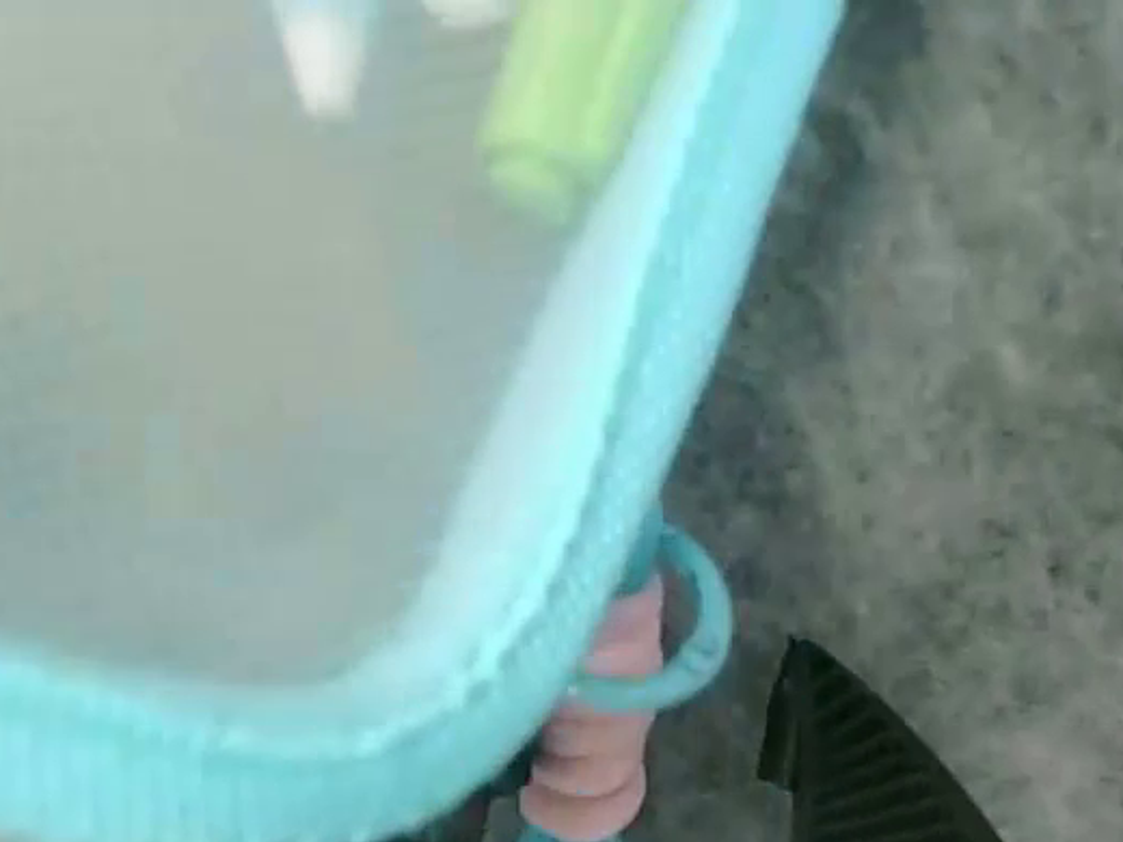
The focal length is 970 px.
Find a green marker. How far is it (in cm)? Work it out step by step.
Pixel: (582, 63)
Edge pixels: (502, 68), (636, 118)
Size in pixels = √((636 − 502)² + (118 − 68)²) = 143 px
True size ≈ 1.7 cm
Depth = focal length × true size / size in pixels = 970 × 1.7 / 143 = 11.5 cm
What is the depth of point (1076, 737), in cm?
13.5
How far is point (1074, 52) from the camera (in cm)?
12.5
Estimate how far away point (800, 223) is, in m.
0.124
